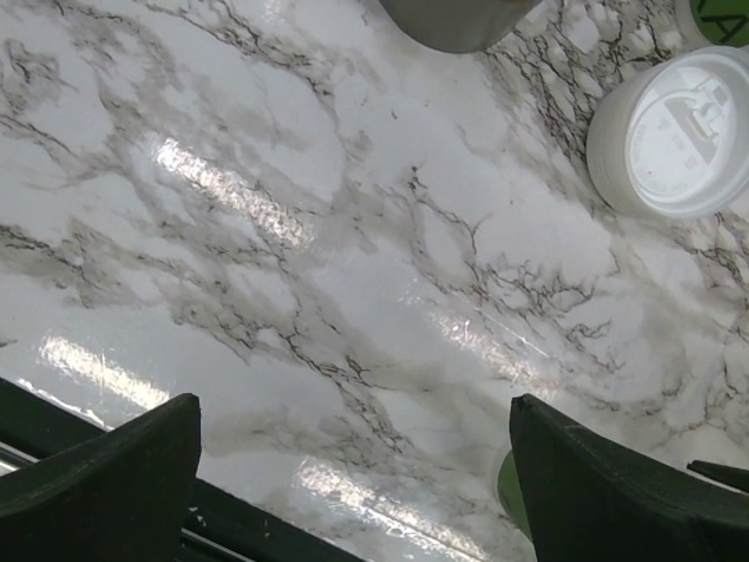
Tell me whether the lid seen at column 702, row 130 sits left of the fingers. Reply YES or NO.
NO.

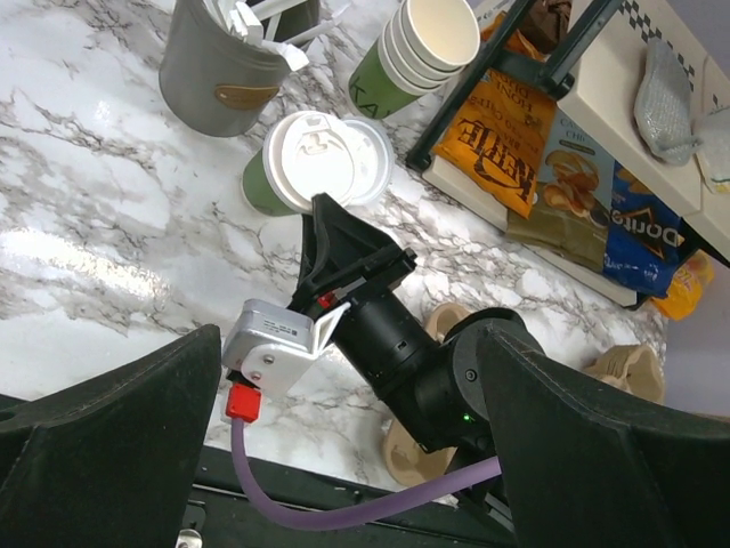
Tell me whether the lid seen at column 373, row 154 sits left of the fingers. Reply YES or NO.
NO.

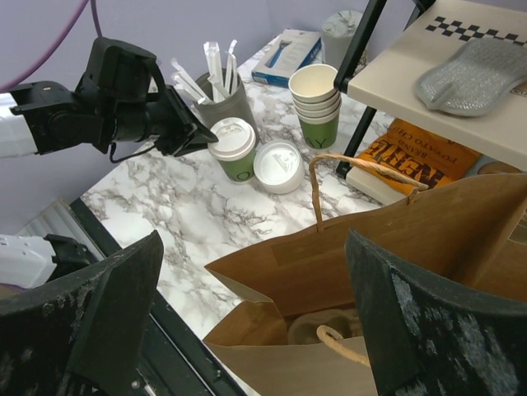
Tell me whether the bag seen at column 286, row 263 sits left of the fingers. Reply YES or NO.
NO.

